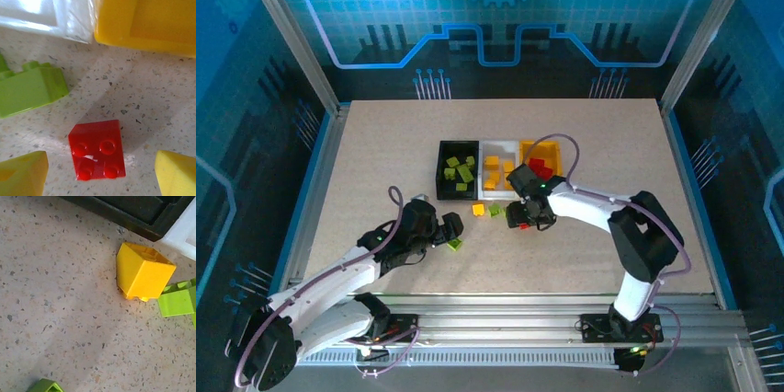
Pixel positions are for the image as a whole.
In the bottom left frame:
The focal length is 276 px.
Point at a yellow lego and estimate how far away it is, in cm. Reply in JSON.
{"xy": [144, 271], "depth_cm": 19.2}
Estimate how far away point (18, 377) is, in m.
0.174
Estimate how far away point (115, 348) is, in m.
0.209
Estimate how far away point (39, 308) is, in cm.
18.4
